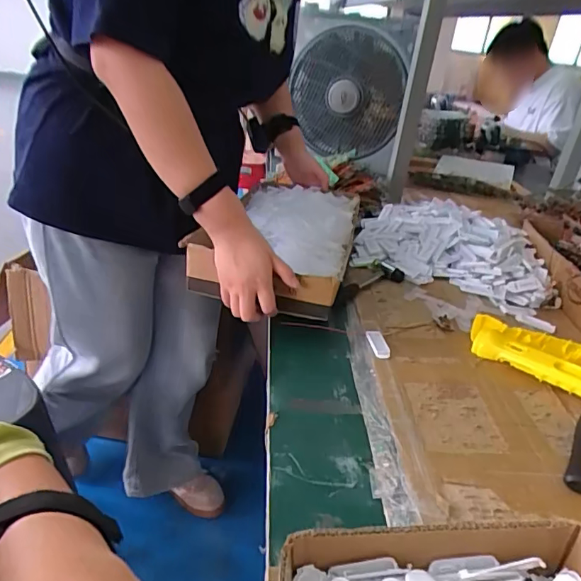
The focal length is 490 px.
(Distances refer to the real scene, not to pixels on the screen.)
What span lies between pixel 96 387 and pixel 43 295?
0.39 metres

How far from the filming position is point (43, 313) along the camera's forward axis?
4.174 feet

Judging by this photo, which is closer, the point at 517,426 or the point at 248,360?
the point at 517,426

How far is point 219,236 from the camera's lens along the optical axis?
63.9 centimetres

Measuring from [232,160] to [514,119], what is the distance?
187.6 cm

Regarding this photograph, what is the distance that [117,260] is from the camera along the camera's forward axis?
825 millimetres

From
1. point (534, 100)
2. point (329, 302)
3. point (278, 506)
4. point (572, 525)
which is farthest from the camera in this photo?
point (534, 100)

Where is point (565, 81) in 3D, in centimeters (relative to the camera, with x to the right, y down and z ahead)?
(120.7, -92.0, 215.2)

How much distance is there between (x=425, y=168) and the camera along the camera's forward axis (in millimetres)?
1654

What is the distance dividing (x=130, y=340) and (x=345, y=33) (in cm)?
93.8

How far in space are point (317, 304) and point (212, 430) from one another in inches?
37.54

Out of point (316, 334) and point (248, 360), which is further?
point (248, 360)

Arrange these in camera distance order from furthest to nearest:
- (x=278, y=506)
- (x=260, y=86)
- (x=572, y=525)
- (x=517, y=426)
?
(x=260, y=86)
(x=517, y=426)
(x=278, y=506)
(x=572, y=525)

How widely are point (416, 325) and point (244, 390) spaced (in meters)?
0.82

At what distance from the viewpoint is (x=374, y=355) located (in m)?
0.66

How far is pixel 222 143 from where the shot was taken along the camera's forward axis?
3.198 feet

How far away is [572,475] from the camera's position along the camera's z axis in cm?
47.4

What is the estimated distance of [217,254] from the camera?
650 millimetres

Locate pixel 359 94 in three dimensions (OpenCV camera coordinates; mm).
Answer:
(174, -493, 1232)

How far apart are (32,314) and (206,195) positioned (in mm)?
905

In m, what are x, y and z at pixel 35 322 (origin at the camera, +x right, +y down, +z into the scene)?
(-0.675, 0.085, 1.294)

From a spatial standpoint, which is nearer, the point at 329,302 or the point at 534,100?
the point at 329,302

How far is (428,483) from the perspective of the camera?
46.8 cm
